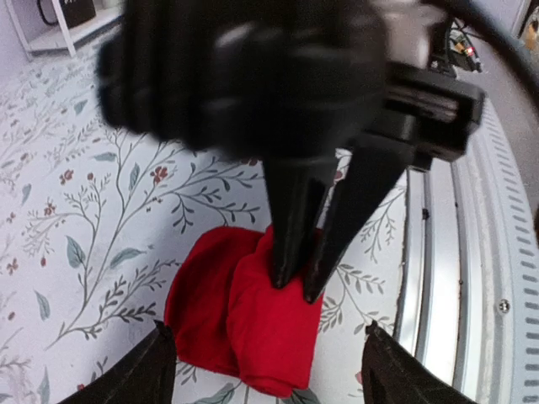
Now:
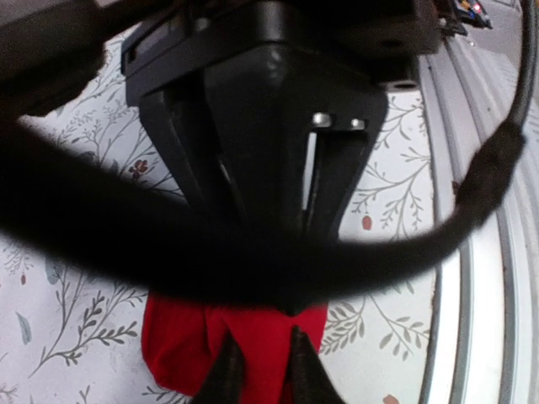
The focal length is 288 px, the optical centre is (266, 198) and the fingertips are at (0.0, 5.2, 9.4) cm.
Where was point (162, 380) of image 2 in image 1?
[182, 353]
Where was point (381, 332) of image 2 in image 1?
[356, 321]
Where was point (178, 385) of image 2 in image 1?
[194, 358]
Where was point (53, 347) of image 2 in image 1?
[73, 323]
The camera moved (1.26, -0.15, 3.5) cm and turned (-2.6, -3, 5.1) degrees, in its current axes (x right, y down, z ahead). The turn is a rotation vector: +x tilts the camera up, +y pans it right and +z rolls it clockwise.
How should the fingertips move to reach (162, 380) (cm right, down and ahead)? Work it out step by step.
Same point in image 1: (182, 353)
Lens distortion: too large to triangulate
Depth by eye ≈ 9.5 cm
Right of the camera ≈ -4.2 cm
Down from the camera ≈ 7.3 cm
From the fingertips = (right, down, depth) − fingertips = (-4.2, 7.3, 9.5) − (0.0, 5.2, 9.4) = (-4.2, 2.1, 0.1) cm
If I closed now, would that point be between the fingertips? no
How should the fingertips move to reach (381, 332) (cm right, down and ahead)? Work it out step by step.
Same point in image 1: (356, 321)
Lens distortion: too large to triangulate
Depth by eye ≈ 10.9 cm
Right of the camera ≈ 5.0 cm
Down from the camera ≈ 5.8 cm
From the fingertips = (right, down, depth) − fingertips = (5.0, 5.8, 10.9) − (0.0, 5.2, 9.4) = (5.0, 0.6, 1.5) cm
If I closed now, would that point be between the fingertips? maybe
